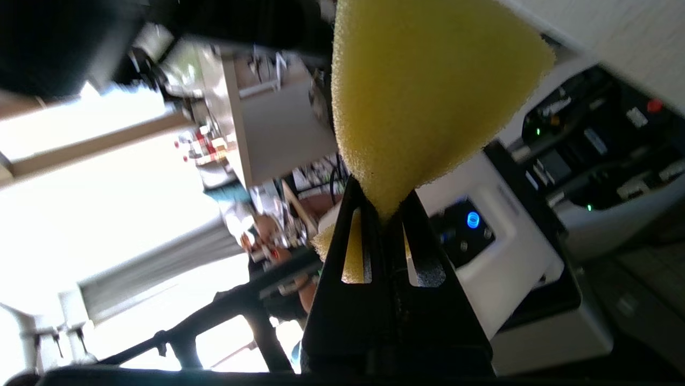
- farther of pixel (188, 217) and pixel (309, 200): pixel (188, 217)
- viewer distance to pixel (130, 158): 3.1 m
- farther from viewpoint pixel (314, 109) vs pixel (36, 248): pixel (36, 248)
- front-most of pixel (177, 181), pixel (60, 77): pixel (60, 77)
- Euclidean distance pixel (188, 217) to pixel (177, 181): 0.6 m
